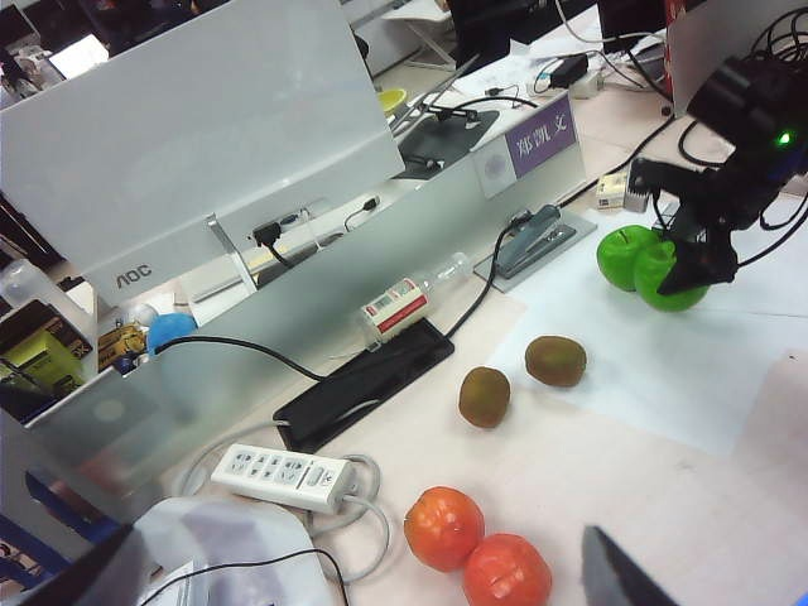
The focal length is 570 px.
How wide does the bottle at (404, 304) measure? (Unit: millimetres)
64 millimetres.
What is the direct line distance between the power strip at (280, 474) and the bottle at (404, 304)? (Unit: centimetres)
28.4 centimetres.
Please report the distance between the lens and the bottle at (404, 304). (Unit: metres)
0.824 metres.
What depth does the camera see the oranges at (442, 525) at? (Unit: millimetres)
538 millimetres.
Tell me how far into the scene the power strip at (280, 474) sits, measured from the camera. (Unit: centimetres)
69.2 centimetres.
